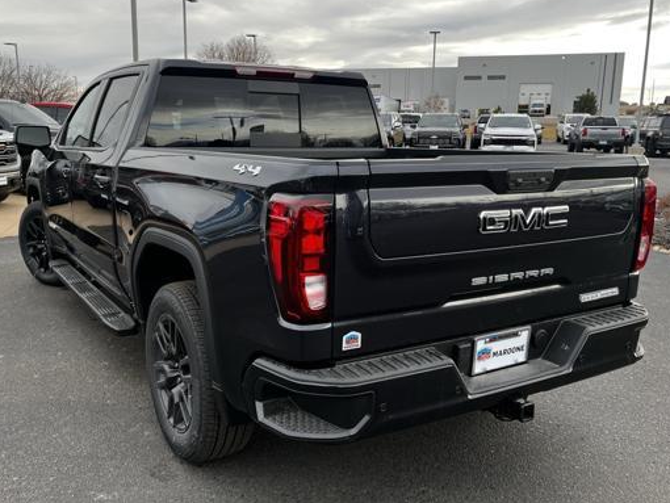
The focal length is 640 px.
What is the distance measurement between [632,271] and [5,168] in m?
10.2

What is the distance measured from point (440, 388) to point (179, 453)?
136 centimetres

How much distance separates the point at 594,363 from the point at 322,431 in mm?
1337

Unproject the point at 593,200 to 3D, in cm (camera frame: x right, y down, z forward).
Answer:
(112, -22, 283)

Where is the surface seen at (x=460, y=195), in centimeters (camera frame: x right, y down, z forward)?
(47, -21, 243)

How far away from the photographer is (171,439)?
3065mm

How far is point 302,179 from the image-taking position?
216cm

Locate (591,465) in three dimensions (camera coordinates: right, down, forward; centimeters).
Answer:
(126, 105, 318)

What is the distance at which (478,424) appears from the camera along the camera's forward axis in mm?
3576

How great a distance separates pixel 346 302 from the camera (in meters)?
2.25

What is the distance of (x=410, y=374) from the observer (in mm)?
2304

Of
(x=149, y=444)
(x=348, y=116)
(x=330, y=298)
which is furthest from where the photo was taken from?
(x=348, y=116)

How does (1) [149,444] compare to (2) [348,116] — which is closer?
(1) [149,444]

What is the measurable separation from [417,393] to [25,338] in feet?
11.7

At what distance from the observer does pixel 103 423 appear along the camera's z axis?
3440 millimetres

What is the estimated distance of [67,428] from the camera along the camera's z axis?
3.37 metres

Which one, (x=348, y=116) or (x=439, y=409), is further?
(x=348, y=116)

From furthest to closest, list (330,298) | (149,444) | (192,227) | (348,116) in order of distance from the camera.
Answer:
(348,116)
(149,444)
(192,227)
(330,298)

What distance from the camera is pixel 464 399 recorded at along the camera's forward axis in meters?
2.47

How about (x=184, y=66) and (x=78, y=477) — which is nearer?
(x=78, y=477)

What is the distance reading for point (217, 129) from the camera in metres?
3.84

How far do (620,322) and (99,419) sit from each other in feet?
8.94

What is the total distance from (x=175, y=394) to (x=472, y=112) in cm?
8166
